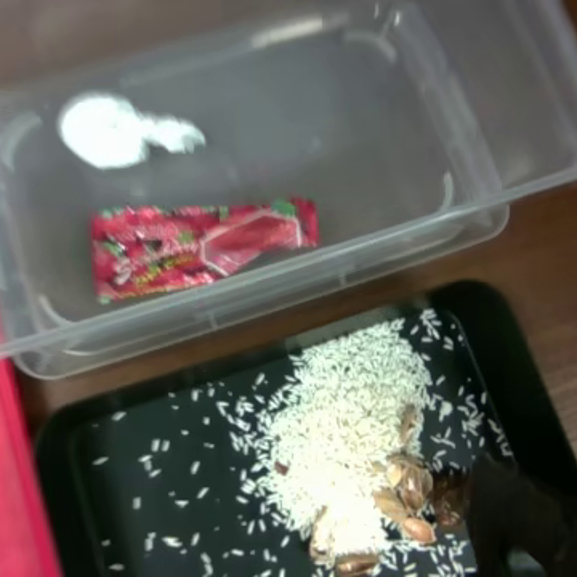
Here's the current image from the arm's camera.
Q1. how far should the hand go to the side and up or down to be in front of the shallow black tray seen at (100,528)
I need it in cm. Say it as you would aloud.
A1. seven centimetres left and seventeen centimetres down

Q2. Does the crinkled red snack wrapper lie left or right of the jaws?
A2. left

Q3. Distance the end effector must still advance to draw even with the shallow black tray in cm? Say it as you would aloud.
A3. fourteen centimetres

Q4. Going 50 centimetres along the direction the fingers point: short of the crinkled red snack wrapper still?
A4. nope

